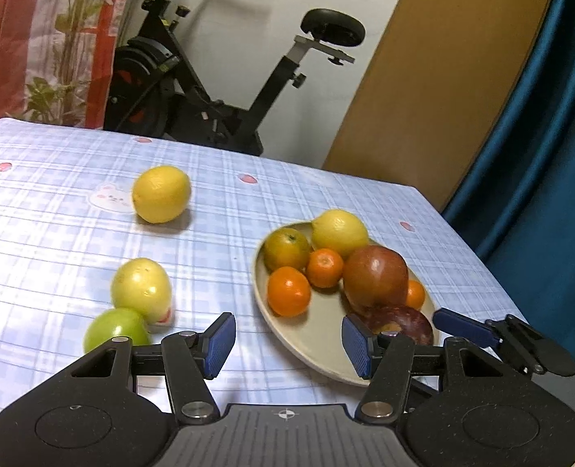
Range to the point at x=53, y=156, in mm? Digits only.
275
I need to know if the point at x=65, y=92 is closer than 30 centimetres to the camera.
no
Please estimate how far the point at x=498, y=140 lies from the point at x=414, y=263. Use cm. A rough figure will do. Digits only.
38
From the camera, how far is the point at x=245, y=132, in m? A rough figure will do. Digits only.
0.95
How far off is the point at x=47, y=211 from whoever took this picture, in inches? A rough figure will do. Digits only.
8
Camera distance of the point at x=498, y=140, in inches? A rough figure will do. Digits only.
19
